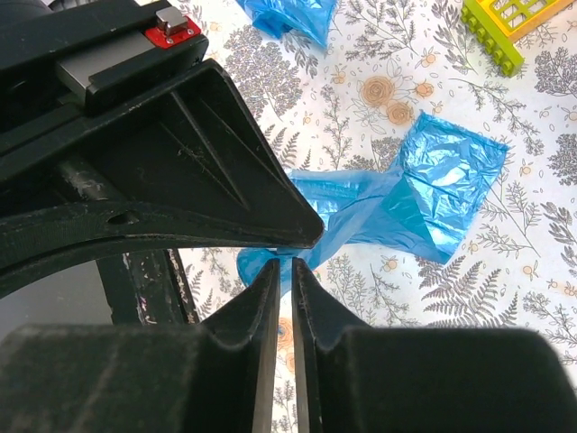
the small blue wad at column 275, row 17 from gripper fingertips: 421 millimetres
